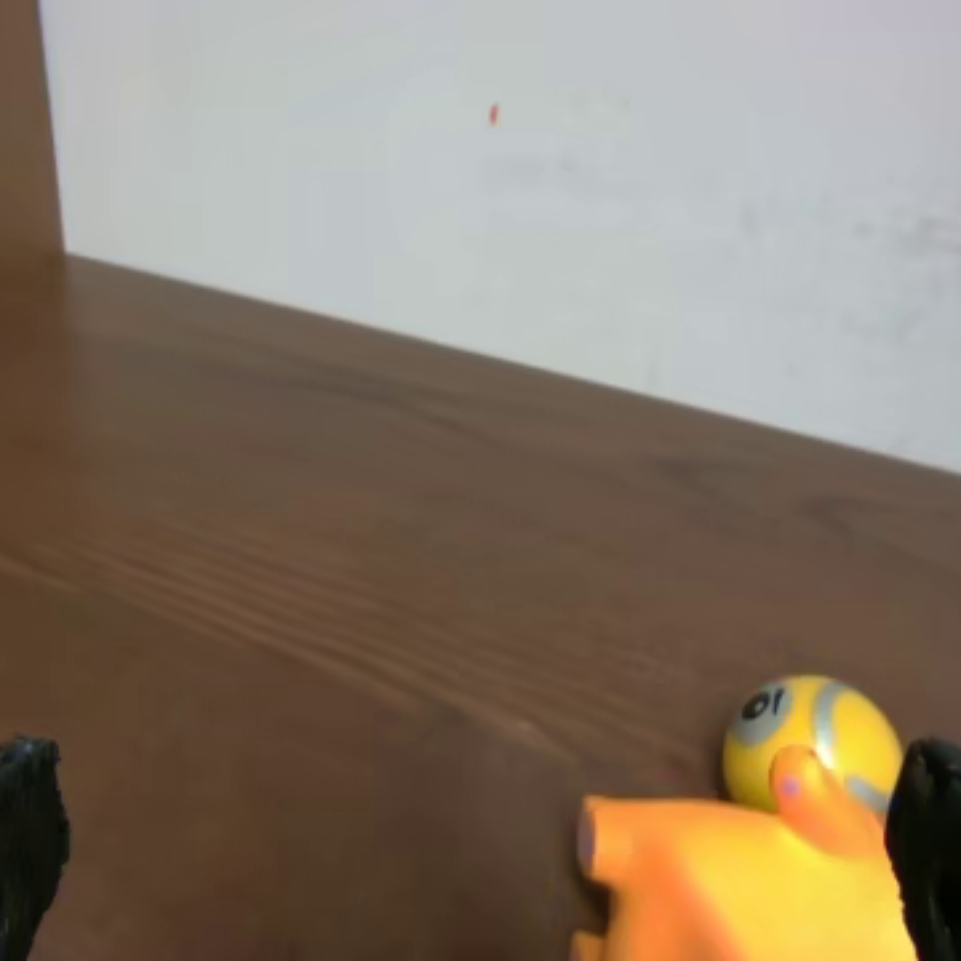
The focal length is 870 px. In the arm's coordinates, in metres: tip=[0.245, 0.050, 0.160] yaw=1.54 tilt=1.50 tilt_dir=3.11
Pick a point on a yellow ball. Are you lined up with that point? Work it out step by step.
Yellow ball: at (807, 711)
Spot straight below the gripper: below the image
Offset right in the image: about 0.129 m
Offset up in the image: about 0.142 m
Image right, in the arm's axes = (cos(yaw), sin(yaw)) = (cos(1.54), sin(1.54)) = (0.031, 1.000)
Image up, in the arm's axes = (-sin(yaw), cos(yaw)) = (-1.000, 0.031)
Move = offset right * image right + offset up * image up = 0.129 * (0.031, 1.000) + 0.142 * (-1.000, 0.031) = (-0.138, 0.133) m
New position = tip + move = (0.245, 0.050) + (-0.138, 0.133) = (0.107, 0.183) m
Length of the move = sqrt((-0.138)^2 + 0.133^2) = 0.192 m
Lined up (within 0.02 m)? 0.192 >= 0.02, so no
